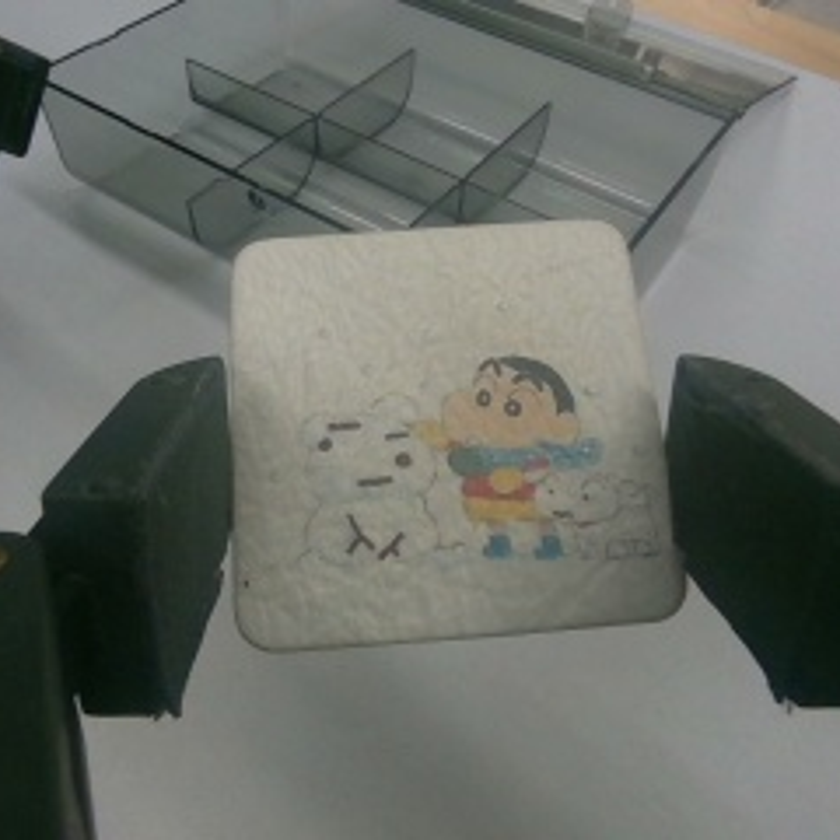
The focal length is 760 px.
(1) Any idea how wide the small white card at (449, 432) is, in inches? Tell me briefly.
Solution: Width-wise, the small white card at (449, 432) comes in at 2.0 in.
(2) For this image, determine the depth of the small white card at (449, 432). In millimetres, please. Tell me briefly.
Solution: The estimated depth of the small white card at (449, 432) from the camera is 89 mm.
